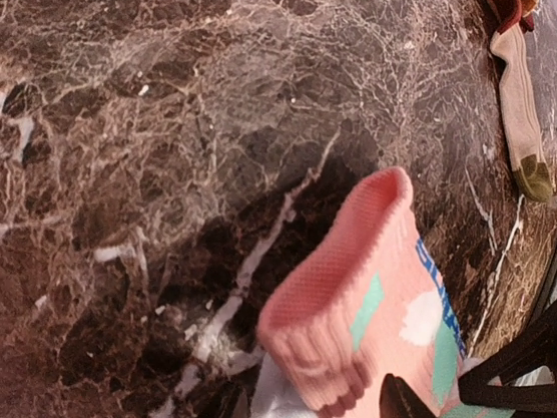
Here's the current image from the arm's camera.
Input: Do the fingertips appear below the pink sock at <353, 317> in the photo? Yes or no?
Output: Yes
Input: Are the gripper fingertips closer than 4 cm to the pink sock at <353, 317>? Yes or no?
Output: Yes
